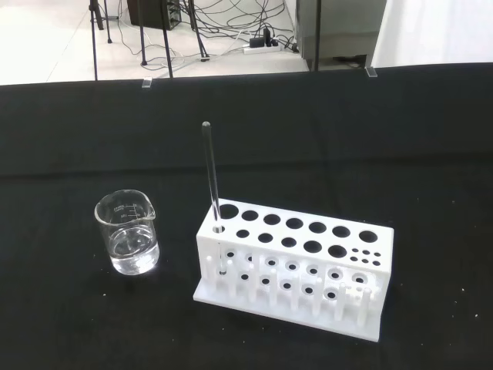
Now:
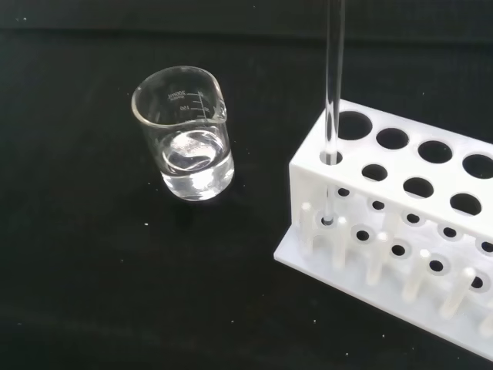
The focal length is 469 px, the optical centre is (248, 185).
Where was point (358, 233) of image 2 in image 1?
[242, 275]
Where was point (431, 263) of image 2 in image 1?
[284, 284]
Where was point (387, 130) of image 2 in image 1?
[246, 212]
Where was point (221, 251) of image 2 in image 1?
[158, 302]
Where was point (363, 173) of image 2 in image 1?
[237, 235]
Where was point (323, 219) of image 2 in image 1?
[220, 271]
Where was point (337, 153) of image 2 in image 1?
[221, 226]
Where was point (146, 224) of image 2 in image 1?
[104, 295]
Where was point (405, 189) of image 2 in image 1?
[259, 239]
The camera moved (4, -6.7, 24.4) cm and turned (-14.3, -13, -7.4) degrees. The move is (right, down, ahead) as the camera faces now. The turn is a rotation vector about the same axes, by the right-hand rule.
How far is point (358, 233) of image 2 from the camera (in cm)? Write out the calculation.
Match in image 1: (242, 275)
Lens distortion: small
With the camera's turn undone = (242, 275) rotated by (14.3, 13, 7.4) degrees = (345, 163)
Disparity in y = 163 - 233 = -70 px
Pixels from centre = 163 - 185 = -22 px
Depth = (focal length * move down - pixels from centre * move ahead) / disparity = (469 * (-6.7) - (-22) * 24.4) / (-70) = (-3142.3 - (-536.8)) / (-70) = -2605.5 / (-70) = 37.2 cm
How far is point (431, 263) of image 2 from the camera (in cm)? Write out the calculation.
Match in image 1: (284, 284)
Lens distortion: small
With the camera's turn undone = (284, 284) rotated by (14.3, 13, 7.4) degrees = (387, 178)
Disparity in y = 178 - 263 = -85 px
Pixels from centre = 178 - 185 = -7 px
Depth = (focal length * move down - pixels from centre * move ahead) / disparity = (469 * (-6.7) - (-7) * 24.4) / (-85) = (-3142.3 - (-170.8)) / (-85) = -2971.5 / (-85) = 35.0 cm
